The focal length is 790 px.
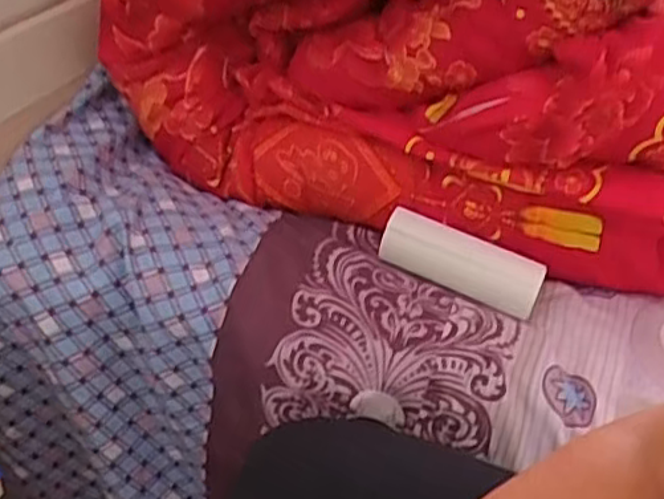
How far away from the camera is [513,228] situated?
2.165 ft

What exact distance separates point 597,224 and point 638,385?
128 millimetres

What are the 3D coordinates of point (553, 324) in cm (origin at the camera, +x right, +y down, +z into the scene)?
(18.0, 6.1, 63.2)

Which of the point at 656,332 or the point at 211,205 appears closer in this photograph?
the point at 656,332

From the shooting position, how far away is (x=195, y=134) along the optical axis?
731 mm

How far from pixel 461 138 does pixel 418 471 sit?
0.284 m

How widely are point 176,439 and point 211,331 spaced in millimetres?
139

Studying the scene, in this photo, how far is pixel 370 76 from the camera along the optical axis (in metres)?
0.664

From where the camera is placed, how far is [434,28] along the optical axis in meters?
0.624

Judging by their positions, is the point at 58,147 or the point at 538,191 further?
the point at 58,147

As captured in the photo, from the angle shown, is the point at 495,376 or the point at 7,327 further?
the point at 7,327

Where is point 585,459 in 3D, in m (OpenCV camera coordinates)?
(0.118, 0.098, 0.361)

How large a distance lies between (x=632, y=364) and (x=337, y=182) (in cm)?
28.7

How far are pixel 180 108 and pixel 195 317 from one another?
205 millimetres

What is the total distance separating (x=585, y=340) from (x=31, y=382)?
0.475 meters

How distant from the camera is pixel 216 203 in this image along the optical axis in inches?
28.36

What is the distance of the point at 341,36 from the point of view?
69.0 centimetres

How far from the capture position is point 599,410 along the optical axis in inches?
22.66

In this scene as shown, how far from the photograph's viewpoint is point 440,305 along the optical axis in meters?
0.633

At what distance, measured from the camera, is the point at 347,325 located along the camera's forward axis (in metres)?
0.616

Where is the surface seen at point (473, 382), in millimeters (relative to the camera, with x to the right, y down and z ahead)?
(107, 100, 589)
